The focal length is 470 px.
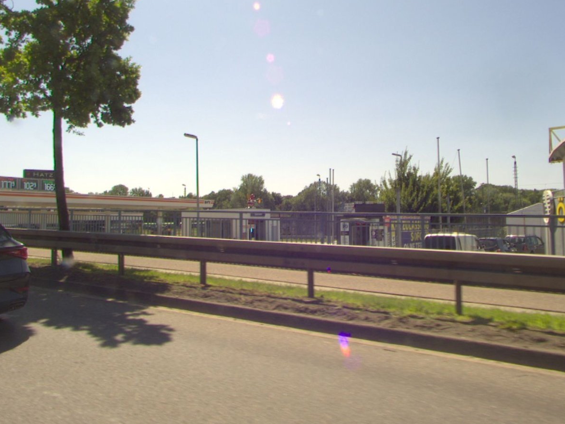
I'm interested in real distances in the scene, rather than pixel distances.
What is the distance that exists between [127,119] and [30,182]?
35.2 meters

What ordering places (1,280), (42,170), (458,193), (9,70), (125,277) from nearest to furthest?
(1,280) → (125,277) → (9,70) → (458,193) → (42,170)

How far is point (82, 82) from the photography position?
897 cm

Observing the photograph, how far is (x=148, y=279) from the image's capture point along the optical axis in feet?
27.1

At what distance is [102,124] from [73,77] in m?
1.25

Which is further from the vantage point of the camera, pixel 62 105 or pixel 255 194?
pixel 255 194

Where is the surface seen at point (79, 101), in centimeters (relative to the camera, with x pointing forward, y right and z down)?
(935, -398, -210)

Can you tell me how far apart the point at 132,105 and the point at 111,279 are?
5368 millimetres

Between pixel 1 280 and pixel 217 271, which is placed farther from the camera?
pixel 217 271

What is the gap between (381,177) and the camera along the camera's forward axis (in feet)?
98.0

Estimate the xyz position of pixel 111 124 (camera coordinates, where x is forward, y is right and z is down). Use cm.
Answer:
(1077, -386, -191)

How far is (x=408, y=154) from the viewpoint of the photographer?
29.0 meters

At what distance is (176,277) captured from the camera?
8.71 meters

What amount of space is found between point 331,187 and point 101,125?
15.4 metres

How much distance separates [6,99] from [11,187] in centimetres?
3265

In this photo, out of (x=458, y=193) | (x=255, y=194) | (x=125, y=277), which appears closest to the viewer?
(x=125, y=277)

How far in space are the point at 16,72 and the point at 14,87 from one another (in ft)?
2.95

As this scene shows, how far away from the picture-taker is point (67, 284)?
7988 millimetres

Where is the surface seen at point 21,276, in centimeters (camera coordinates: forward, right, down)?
(510, -274, 65)

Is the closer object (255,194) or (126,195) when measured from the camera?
(126,195)

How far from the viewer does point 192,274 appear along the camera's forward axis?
30.9 ft

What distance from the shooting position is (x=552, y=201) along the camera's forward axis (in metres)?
19.8

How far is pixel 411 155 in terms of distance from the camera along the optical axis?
2907 cm
